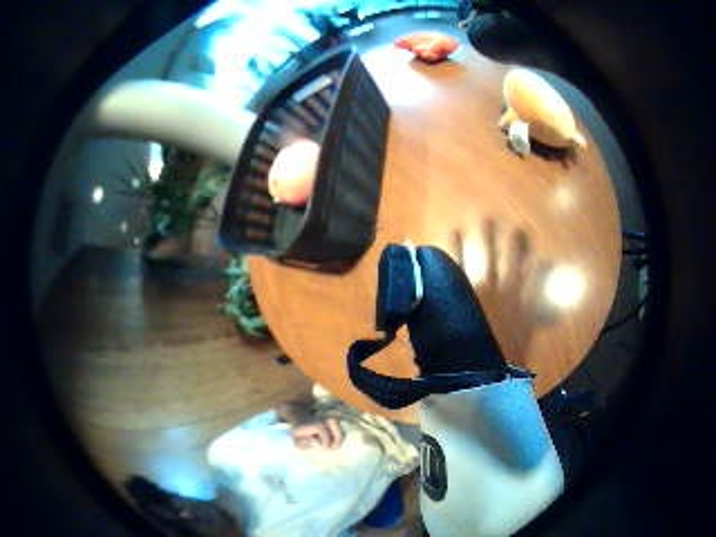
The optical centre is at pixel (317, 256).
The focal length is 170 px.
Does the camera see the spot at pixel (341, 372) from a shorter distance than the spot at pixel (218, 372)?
Yes.

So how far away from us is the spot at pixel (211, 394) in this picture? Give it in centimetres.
51.5cm.

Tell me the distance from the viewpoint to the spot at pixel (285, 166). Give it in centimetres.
25.6cm.

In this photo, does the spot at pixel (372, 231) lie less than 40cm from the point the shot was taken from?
Yes.

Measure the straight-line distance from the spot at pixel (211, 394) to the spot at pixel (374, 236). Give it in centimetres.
84.3cm.

